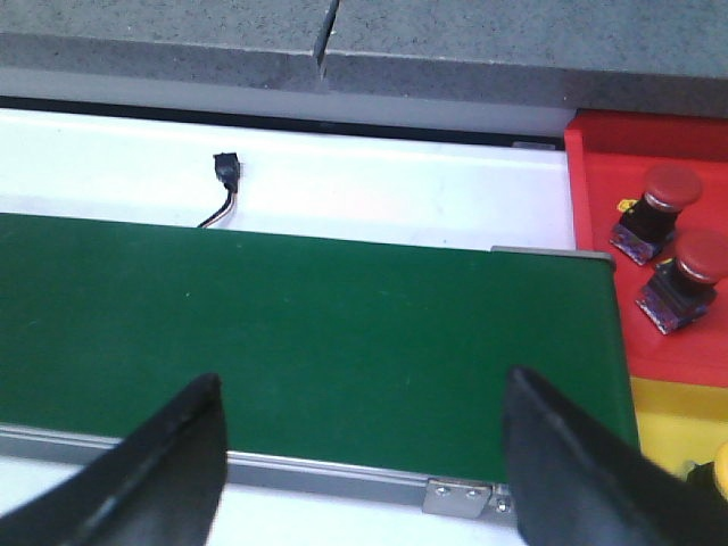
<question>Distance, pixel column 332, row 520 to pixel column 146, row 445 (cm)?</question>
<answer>29.0 cm</answer>
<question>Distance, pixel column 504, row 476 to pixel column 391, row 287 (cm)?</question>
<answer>12.7 cm</answer>
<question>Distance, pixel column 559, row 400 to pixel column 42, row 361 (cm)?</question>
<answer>32.6 cm</answer>
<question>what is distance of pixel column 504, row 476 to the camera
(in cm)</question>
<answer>28.9 cm</answer>
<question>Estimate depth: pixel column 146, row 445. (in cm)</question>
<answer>8.4 cm</answer>
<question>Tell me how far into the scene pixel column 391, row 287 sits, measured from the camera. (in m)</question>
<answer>0.356 m</answer>
